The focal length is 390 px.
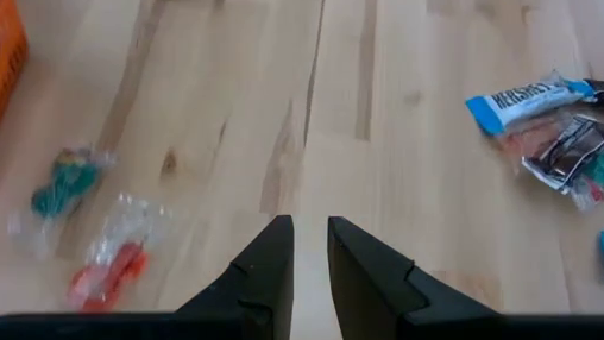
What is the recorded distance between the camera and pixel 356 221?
9.60 inches

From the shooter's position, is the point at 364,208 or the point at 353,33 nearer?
the point at 364,208

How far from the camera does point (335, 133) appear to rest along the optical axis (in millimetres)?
266

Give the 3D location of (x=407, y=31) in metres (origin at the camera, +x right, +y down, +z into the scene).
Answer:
(0.085, -0.112, 0.316)

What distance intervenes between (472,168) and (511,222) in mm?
43

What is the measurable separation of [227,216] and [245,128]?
0.203ft

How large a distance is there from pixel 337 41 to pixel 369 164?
4.14 inches

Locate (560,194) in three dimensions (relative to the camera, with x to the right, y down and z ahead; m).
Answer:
(0.178, 0.017, 0.276)

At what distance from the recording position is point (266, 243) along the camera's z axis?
8.5 cm

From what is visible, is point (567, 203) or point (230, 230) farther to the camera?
point (567, 203)

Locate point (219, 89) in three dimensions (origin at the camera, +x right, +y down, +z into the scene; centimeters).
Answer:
(-5.8, -5.6, 26.5)

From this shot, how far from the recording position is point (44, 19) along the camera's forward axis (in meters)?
0.263

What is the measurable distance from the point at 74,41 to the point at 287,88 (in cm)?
15.5

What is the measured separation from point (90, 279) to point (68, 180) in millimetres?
58

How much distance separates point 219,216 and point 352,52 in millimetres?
162

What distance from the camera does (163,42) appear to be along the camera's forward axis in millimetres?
273

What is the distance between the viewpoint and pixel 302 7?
1.010ft

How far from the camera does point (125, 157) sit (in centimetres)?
23.4

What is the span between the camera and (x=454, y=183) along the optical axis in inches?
10.49

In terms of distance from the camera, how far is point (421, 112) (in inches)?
11.25

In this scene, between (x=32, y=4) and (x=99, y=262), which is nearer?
(x=99, y=262)

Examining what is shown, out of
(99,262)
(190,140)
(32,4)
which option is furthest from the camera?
(32,4)

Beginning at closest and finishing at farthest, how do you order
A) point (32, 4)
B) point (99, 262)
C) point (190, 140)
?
point (99, 262), point (190, 140), point (32, 4)
